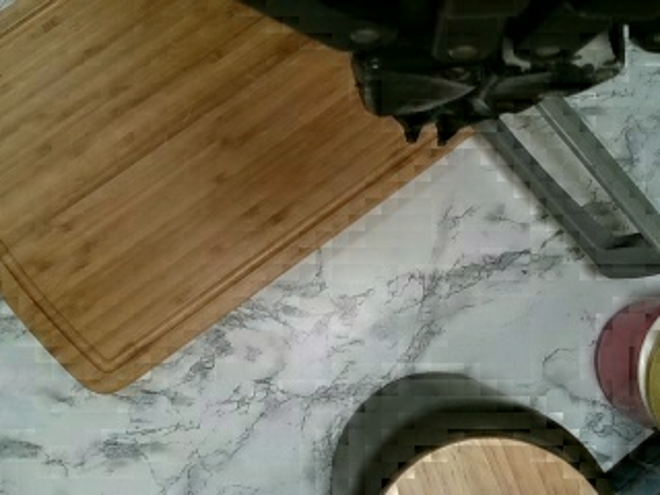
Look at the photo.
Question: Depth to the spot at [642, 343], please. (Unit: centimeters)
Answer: 43.2 cm

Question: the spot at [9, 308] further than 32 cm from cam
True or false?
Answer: True

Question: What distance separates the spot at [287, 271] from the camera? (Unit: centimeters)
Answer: 50.3 cm

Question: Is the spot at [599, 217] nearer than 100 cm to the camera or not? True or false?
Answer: True

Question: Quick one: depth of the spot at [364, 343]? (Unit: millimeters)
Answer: 504 mm

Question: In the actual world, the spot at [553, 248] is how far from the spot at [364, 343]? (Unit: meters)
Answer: 0.171 m

